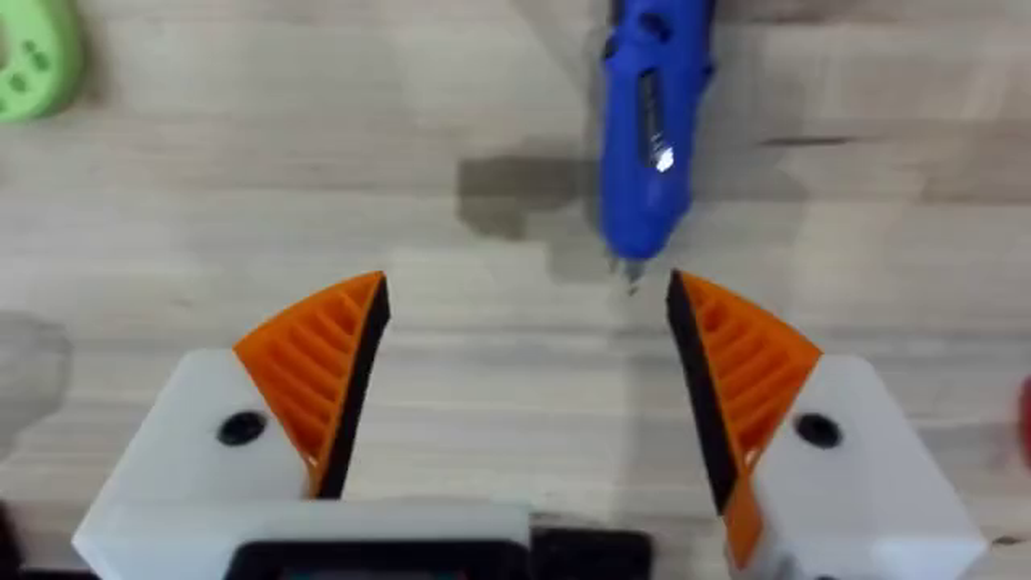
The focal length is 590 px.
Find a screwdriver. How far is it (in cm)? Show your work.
Location: (654, 111)
Edge pixels: (601, 142), (692, 144)
Span in pixels = sqrt((692 - 601)**2 + (144 - 142)**2) = 91 px
Actual span ~ 4.6 cm
Distance = focal length * actual span / span in pixels = 590 * 4.6 / 91 = 29.8 cm
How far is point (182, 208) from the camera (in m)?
0.36
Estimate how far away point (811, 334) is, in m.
0.36
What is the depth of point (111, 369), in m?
0.40
